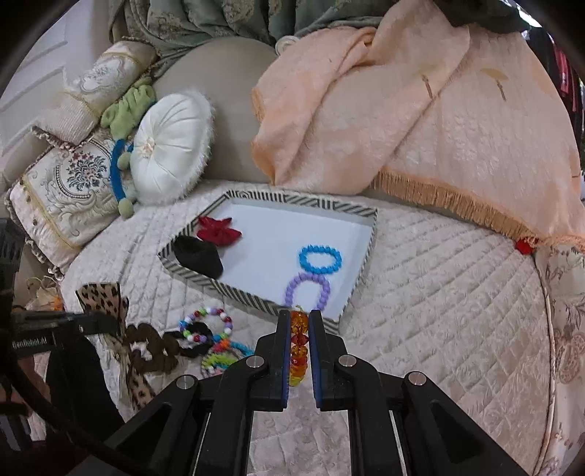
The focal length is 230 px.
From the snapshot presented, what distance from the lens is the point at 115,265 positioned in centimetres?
40.9

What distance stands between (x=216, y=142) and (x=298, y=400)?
69.6cm

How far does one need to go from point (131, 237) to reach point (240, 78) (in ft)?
1.739

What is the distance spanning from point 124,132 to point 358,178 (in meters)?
0.891

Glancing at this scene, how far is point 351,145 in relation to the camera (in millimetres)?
398

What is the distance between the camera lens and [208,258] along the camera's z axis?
32.0cm

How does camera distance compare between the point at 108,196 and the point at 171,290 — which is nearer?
the point at 171,290

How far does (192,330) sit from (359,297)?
0.727ft

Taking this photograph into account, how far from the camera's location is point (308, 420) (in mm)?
181

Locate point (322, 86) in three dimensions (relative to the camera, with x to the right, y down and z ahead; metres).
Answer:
(0.059, -0.364, 0.372)

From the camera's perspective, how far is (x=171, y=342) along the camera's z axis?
0.208m

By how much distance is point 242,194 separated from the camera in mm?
475

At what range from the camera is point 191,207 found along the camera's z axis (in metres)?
0.544

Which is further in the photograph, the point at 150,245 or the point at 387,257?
the point at 150,245

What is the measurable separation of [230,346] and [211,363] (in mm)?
32

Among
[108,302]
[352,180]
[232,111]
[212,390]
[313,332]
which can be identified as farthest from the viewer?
[232,111]

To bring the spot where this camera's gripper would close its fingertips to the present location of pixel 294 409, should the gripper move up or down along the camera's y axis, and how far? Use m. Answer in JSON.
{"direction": "down", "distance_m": 0.114}

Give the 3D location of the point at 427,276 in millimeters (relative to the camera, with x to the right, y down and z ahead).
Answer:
(197, 24, 292)

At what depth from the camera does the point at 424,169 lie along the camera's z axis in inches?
13.70

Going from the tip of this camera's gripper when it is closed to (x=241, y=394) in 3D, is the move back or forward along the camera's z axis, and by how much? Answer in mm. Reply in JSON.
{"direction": "back", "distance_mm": 68}

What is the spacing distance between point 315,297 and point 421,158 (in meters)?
0.317

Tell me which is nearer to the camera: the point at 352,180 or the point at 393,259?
the point at 393,259

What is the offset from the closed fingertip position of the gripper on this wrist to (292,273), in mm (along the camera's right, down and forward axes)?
(-3, -17, 199)

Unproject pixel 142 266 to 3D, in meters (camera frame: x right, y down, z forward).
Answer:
(-0.318, 0.013, 0.396)

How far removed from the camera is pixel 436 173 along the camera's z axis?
34.1 cm

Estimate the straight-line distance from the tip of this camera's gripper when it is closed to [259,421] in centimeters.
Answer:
14.1

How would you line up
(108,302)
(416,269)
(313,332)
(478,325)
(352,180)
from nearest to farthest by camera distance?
(313,332) → (108,302) → (478,325) → (416,269) → (352,180)
